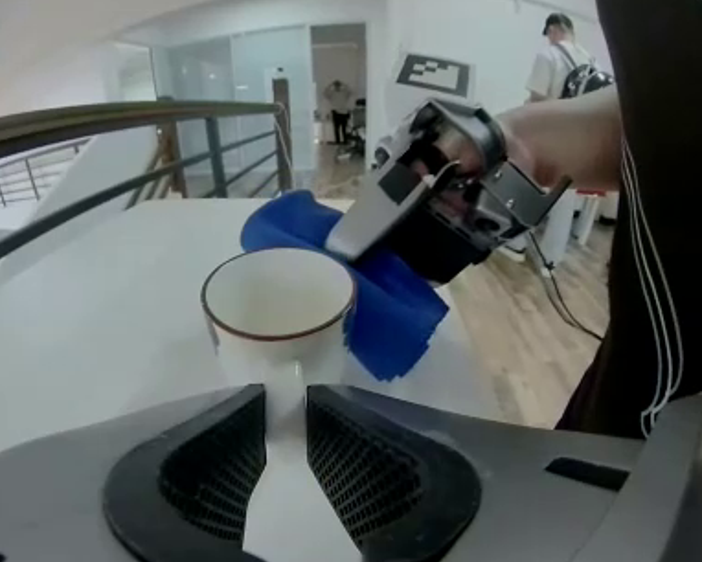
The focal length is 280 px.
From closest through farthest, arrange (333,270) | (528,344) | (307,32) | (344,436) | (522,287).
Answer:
1. (344,436)
2. (333,270)
3. (528,344)
4. (522,287)
5. (307,32)

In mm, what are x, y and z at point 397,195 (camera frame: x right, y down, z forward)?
(30, -52, 169)

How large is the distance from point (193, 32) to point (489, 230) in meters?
5.055

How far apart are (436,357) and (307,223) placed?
0.151 metres

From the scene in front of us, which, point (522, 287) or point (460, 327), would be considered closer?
point (460, 327)

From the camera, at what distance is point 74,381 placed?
0.505 feet

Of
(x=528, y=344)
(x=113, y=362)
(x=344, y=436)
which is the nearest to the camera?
(x=344, y=436)

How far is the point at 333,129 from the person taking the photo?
16.446ft

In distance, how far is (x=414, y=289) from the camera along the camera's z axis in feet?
0.605

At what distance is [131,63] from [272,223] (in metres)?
5.098

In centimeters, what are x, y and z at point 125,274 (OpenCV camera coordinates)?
(-29.6, -0.3, 29.3)

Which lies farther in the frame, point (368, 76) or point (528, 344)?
point (368, 76)

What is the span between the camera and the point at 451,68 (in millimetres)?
186

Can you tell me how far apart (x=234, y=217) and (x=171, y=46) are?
17.089 ft

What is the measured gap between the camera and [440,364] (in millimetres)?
226

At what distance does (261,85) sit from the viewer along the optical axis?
3761mm

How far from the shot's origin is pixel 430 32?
2.119m

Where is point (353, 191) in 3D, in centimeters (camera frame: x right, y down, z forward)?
(6.4, -121.1, 371.3)

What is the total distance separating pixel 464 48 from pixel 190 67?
4199mm

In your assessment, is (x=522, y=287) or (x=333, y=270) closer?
(x=333, y=270)

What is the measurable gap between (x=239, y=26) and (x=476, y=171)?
4963mm

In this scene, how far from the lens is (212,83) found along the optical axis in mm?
3596

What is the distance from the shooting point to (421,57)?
0.623 ft
